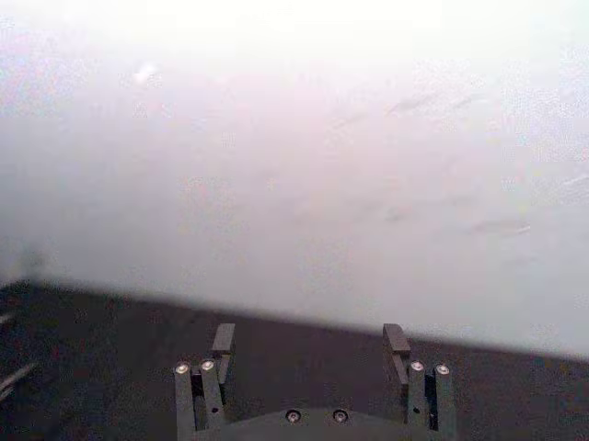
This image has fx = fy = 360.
What's the z-distance of the point at 462,27 from the camera (cm)? Roughly is fine.
Answer: 29 cm
The point at 389,124 or the point at 415,256, which one's closer?
Answer: the point at 389,124
Give me the depth of the point at 534,335. Report lengths in cm. Roughly is fine.
Answer: 40 cm
the depth at the point at 432,91 (cm)? Roughly is fine.
Answer: 33 cm
What is the true 3D distance from the point at 462,27 to the point at 415,256 (cm)? Roughly is fine.
Answer: 23 cm
